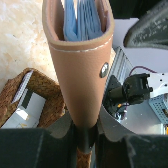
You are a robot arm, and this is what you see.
(1) Where does the snap seen at column 104, row 70 sit laterally compared with the fingertips, in mm? No need to be exact.
Solution: With respect to the gripper tips, the lateral displacement of the snap seen at column 104, row 70 is 7 millimeters to the right.
(2) How far into the scene is the snap seen at column 104, row 70, counting from the camera, in mm? No need to be exact.
Solution: The snap seen at column 104, row 70 lies at roughly 62 millimeters from the camera.
(3) Please say distance from gripper finger tip until the blue pockets seen at column 81, row 19. Answer in mm. No need to be exact.
Solution: Distance from the fingertips to the blue pockets seen at column 81, row 19: 96 millimeters.
